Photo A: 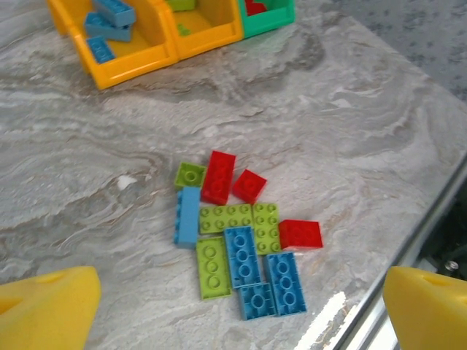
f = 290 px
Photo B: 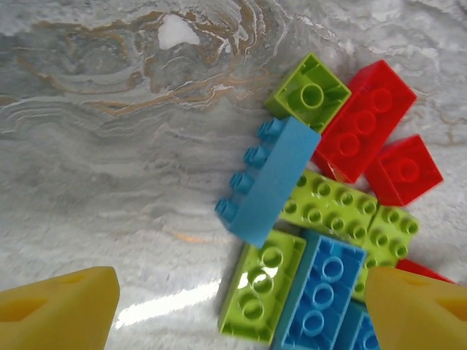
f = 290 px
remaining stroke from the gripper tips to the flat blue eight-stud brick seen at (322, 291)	4.9 centimeters
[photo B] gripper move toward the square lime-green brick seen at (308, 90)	right 3.6 centimeters, up 4.7 centimeters, forward 8.9 centimeters
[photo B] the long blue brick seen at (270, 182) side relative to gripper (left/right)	right
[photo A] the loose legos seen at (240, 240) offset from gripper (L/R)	right 0.1 centimeters
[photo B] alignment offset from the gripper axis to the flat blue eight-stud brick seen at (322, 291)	right 4.6 centimeters, down 5.7 centimeters
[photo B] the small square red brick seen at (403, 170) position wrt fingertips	right 9.4 centimeters, up 0.3 centimeters, forward 8.3 centimeters
